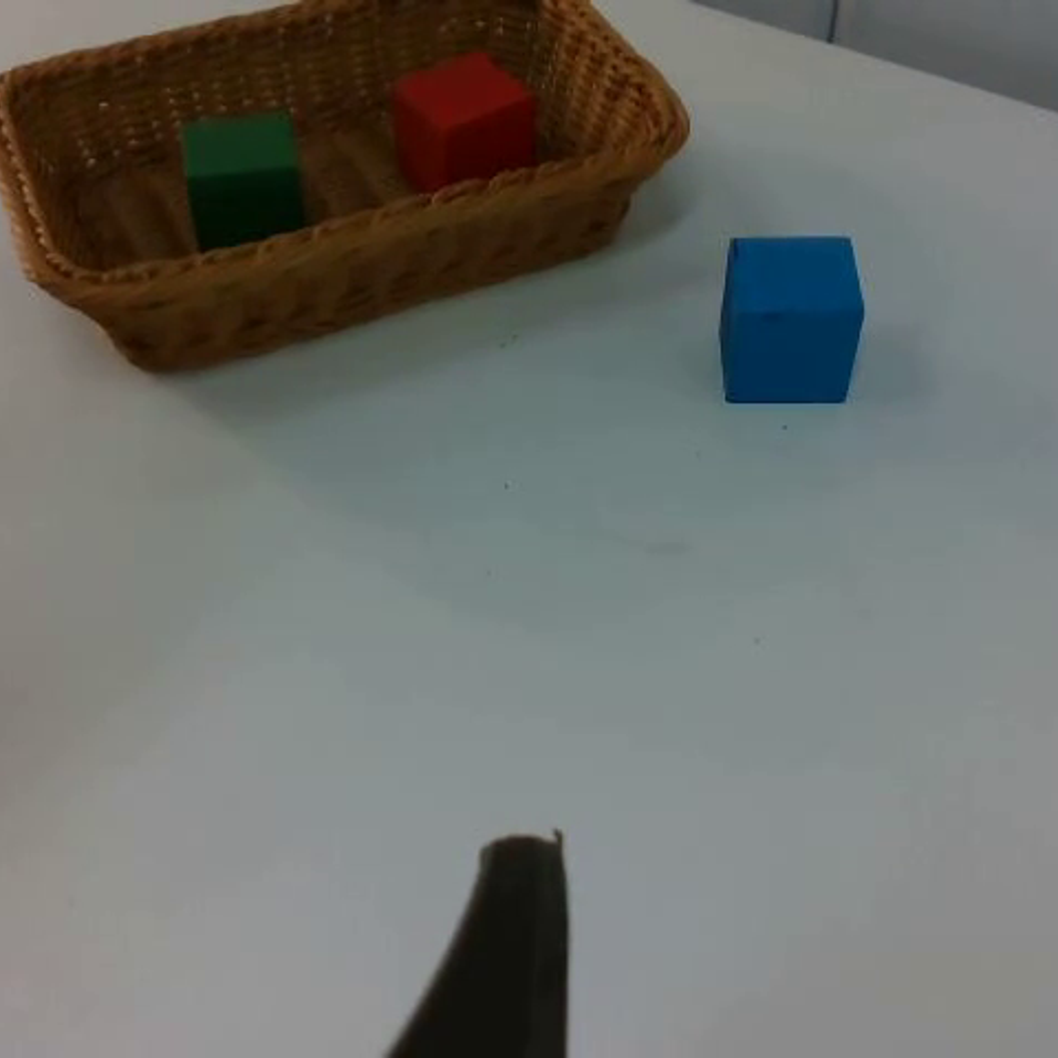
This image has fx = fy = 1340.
<question>If the wrist camera rolled 180 degrees about its lens axis, on which side of the green cube at 239,159 would the blue cube at 792,303 appear, right or left?</question>
<answer>Left</answer>
<question>If the blue cube at 792,303 were spun around to face directly away from the green cube at 239,159, which side of the picture would it be facing, left or right?</question>
<answer>Right</answer>
